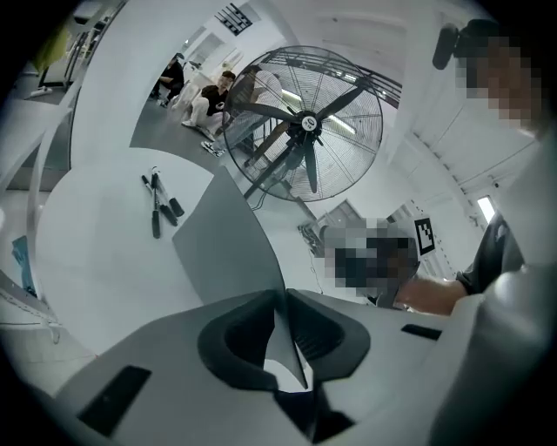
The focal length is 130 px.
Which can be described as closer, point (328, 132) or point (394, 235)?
point (394, 235)

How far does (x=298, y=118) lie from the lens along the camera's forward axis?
0.487m

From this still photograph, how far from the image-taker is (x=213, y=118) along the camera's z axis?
1.400 m

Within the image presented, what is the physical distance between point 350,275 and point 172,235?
0.989ft

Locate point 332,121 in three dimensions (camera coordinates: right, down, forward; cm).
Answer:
(24.7, -46.5, 48.3)

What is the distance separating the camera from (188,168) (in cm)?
33.1

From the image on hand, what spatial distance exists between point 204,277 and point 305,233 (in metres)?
2.799

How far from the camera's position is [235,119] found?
49.8cm

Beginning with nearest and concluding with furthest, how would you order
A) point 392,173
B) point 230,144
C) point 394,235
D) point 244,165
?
1. point 394,235
2. point 230,144
3. point 244,165
4. point 392,173

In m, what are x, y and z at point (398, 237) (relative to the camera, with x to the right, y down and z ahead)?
(0.172, 0.019, 0.149)

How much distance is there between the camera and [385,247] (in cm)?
15.2

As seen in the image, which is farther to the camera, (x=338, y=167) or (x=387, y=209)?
(x=387, y=209)

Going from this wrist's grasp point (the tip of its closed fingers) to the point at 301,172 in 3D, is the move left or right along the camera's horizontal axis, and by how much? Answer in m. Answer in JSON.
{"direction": "right", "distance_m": 0.120}

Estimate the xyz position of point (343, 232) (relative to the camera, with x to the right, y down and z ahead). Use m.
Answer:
(0.089, 0.011, 0.166)

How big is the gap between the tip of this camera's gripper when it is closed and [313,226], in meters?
3.174

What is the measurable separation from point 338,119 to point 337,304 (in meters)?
0.701

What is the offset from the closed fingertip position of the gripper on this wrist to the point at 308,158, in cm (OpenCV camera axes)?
(14.5, -37.7, 48.8)

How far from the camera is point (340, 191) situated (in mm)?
665

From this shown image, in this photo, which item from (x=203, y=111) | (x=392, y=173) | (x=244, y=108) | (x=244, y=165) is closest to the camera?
(x=244, y=108)

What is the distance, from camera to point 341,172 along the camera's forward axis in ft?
2.005

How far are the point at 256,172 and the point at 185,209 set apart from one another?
53.3 centimetres

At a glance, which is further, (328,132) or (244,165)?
(244,165)

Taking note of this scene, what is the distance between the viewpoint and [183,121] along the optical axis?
51.98 inches

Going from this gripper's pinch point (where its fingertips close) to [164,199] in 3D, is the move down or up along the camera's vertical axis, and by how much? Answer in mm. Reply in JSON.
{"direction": "up", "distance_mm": 101}

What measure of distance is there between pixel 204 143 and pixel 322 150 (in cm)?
170.1

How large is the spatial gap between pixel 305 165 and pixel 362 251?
58.8 cm

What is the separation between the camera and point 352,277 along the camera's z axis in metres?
0.183
